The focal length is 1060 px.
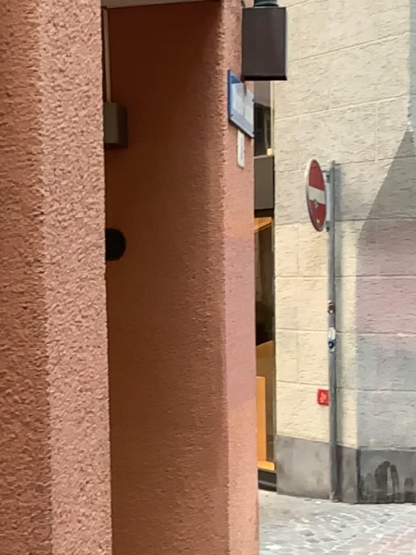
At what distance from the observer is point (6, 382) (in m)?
2.07

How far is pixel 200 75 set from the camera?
4.39 m

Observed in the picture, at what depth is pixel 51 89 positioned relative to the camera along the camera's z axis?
2.19 meters

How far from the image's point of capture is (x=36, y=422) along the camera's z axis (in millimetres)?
2123

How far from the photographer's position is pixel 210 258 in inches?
174

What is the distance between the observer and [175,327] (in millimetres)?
4455

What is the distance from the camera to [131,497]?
14.9 feet

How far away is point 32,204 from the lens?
83.7 inches
